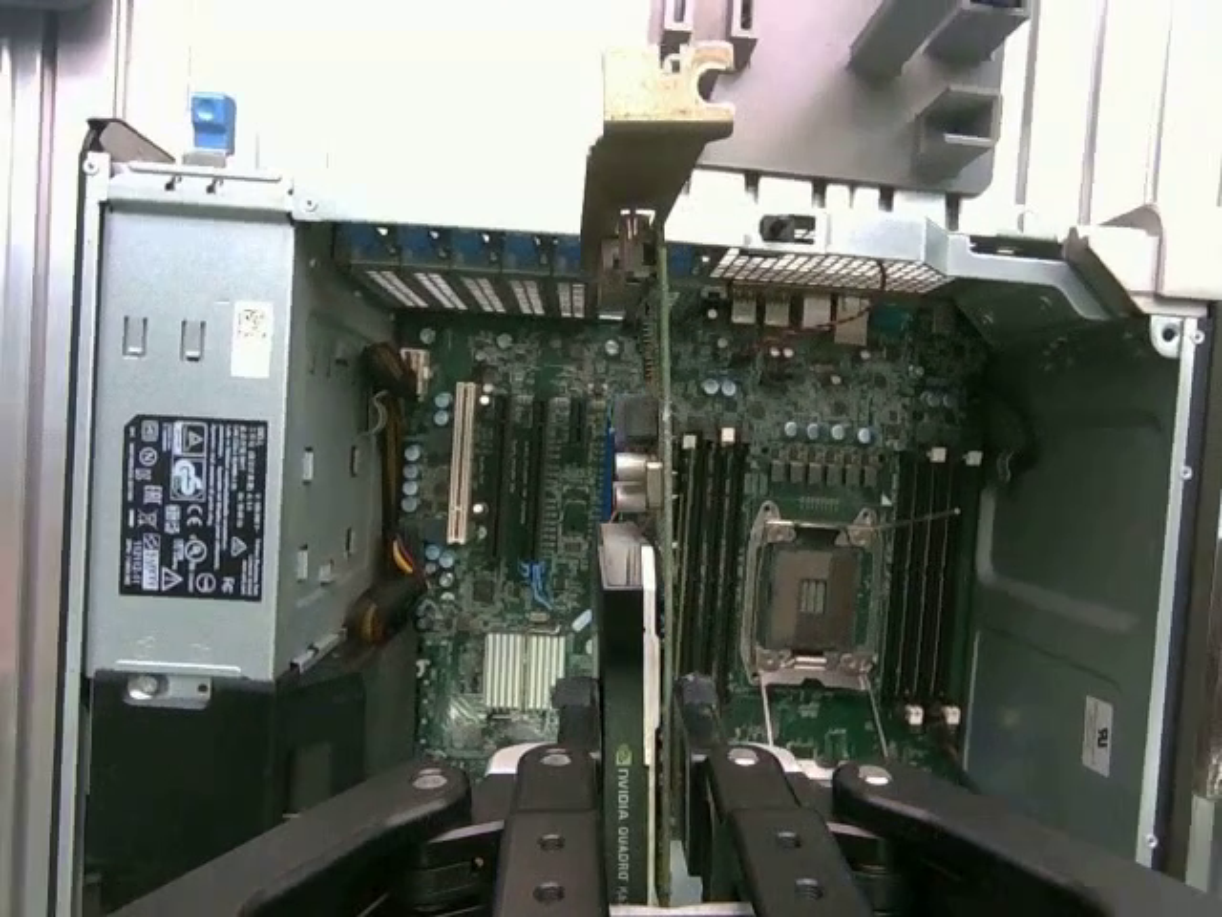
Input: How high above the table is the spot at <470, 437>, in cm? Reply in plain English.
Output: Its height is 2.4 cm.
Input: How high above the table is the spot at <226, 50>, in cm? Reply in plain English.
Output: It's 0.0 cm up.
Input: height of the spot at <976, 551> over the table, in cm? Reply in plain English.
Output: Its height is 1.5 cm.
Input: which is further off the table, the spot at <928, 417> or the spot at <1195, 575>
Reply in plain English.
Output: It's the spot at <1195, 575>.
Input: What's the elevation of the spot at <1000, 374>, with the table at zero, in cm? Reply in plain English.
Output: It's 3.0 cm up.
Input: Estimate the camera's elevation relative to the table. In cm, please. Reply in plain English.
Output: The camera is at 42.5 cm.
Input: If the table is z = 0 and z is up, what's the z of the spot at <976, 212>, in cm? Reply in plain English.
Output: It's 0.0 cm up.
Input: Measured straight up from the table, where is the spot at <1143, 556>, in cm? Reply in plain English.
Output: It's 14.9 cm up.
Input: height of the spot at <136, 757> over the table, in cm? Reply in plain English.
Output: Its height is 15.1 cm.
